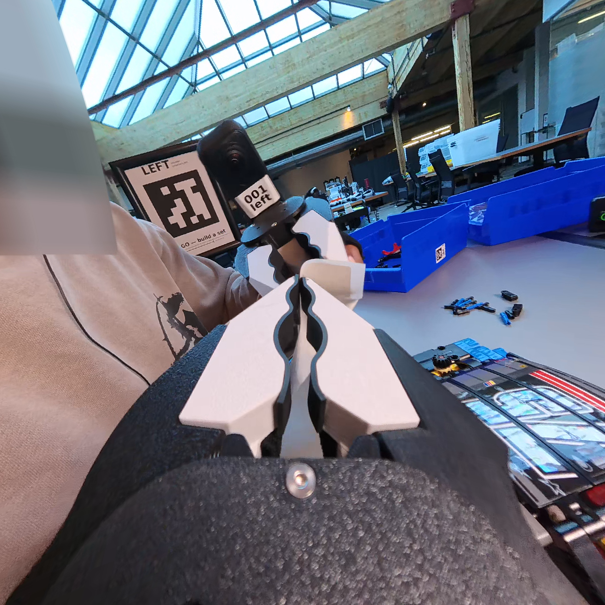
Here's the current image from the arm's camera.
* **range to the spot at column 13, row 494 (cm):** 15
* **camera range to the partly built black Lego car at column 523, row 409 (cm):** 13
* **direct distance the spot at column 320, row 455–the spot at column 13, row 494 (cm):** 20
